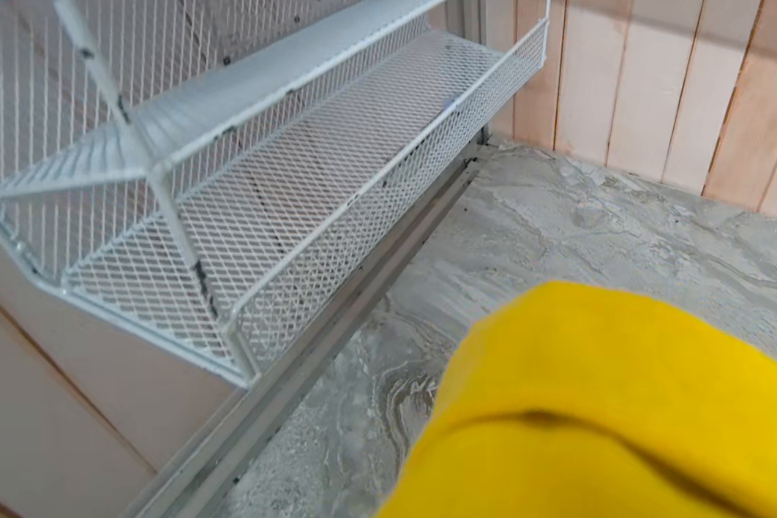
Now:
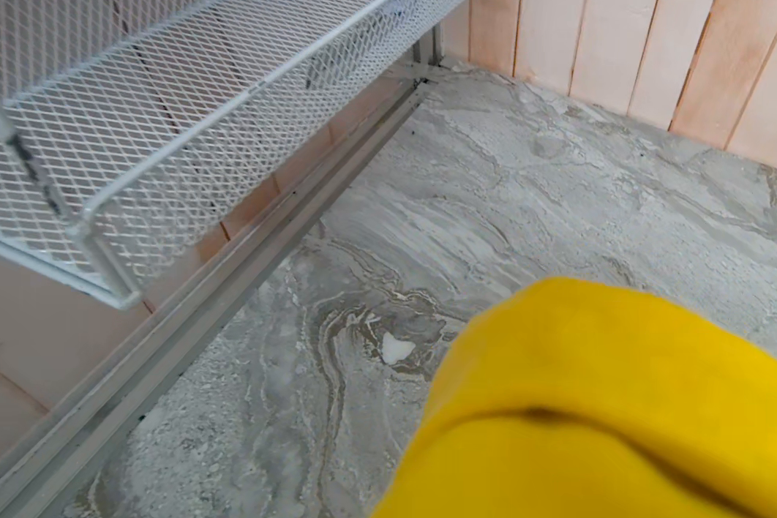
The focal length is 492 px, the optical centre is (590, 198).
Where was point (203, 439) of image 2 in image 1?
[290, 500]
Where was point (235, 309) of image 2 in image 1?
[315, 378]
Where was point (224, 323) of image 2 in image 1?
[306, 392]
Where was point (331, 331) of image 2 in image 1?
[397, 399]
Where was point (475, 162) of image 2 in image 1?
[521, 234]
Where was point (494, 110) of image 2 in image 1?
[537, 185]
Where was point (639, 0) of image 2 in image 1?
[668, 78]
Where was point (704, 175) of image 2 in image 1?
[737, 238]
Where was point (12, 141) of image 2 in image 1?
[195, 266]
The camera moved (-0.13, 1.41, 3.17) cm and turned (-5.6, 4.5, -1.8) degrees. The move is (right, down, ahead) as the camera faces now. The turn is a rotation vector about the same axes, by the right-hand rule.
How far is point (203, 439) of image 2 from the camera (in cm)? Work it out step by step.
Same point in image 1: (290, 500)
Lens distortion: small, but non-square pixels can throw off triangulation
Depth ≈ 26.4 cm
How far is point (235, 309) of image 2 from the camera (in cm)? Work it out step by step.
Same point in image 1: (315, 378)
Lens distortion: small, but non-square pixels can throw off triangulation
Depth ≈ 31.5 cm
